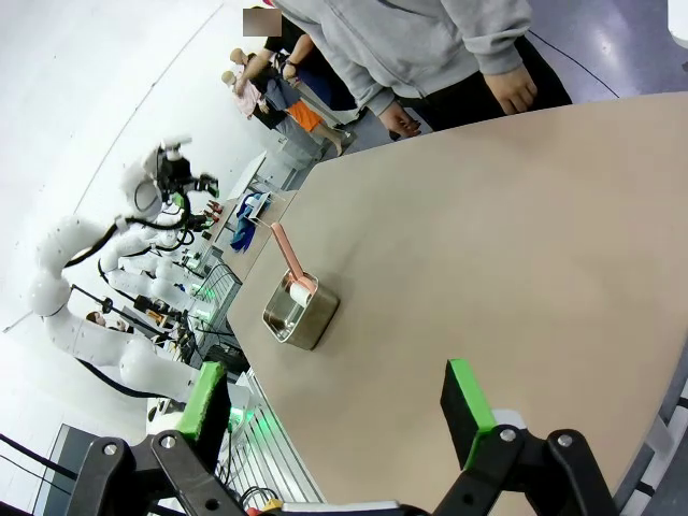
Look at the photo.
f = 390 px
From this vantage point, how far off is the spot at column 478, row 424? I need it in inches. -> I'd say 3.7in.
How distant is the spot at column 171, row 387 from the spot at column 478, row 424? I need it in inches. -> 41.3in
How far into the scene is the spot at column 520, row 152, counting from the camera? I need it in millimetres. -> Around 477mm.
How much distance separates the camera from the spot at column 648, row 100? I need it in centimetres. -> 32.2cm from the camera.
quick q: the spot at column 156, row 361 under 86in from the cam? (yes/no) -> Yes
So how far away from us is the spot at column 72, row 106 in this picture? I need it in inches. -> Roughly 137.3in from the viewpoint.
